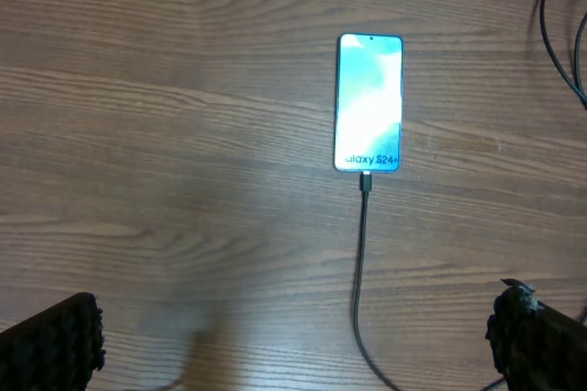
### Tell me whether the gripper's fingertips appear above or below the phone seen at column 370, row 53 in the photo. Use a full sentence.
In the photo, the gripper's fingertips are below the phone seen at column 370, row 53.

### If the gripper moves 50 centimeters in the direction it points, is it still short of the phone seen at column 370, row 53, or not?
No

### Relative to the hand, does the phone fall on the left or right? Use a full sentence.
To line up with the phone, the gripper must shift right.

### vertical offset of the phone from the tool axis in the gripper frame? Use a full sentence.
Relative to where the jaws point in the wrist view, the phone is 0.8 centimeters up.

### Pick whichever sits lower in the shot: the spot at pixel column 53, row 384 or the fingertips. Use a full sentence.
The spot at pixel column 53, row 384 is lower in the shot.

